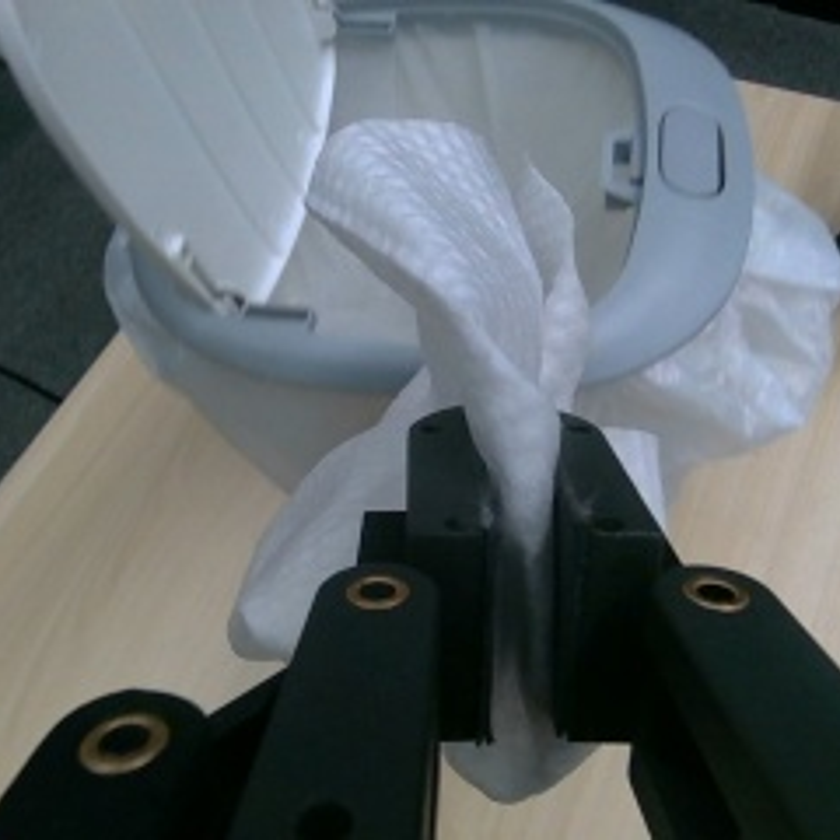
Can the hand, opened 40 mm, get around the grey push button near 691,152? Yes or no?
Yes.
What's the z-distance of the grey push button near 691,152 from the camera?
250 mm.
